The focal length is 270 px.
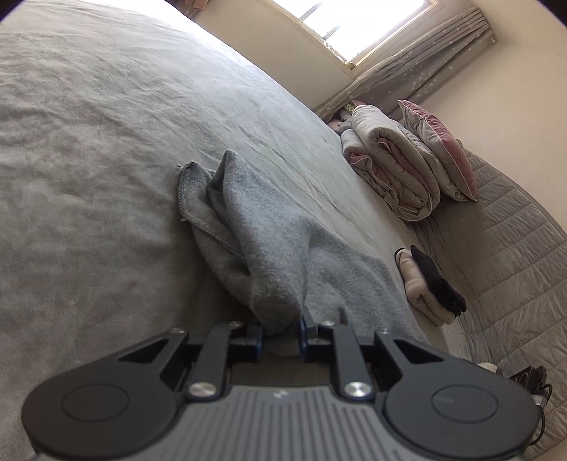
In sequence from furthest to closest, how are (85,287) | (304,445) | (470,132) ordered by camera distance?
1. (470,132)
2. (85,287)
3. (304,445)

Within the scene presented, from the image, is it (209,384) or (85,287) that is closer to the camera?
(209,384)

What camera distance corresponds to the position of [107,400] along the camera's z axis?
4.9 cm

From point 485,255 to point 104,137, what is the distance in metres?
1.202

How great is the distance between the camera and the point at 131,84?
10.30 inches

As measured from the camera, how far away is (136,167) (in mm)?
193

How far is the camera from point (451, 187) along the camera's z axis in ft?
3.419

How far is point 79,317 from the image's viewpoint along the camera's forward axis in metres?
0.104

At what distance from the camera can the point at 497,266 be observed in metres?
0.781

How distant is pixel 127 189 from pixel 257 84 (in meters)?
0.796

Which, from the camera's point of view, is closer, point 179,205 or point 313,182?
point 179,205

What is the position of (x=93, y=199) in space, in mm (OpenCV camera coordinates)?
(-126, -34, 145)

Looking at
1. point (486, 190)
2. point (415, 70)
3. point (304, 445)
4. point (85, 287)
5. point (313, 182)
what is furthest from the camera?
point (415, 70)

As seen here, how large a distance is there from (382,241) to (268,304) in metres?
0.554

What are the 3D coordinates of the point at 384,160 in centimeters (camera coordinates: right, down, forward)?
(42.8, -36.3, 97.6)

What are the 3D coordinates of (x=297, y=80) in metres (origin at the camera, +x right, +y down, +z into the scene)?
(0.154, -1.465, 1.956)

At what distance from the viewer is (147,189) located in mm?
190

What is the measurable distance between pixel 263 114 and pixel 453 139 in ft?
2.837

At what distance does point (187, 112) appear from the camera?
1.025 feet

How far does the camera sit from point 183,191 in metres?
0.203

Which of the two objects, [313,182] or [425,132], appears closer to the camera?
[313,182]

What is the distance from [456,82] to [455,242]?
1.826 meters
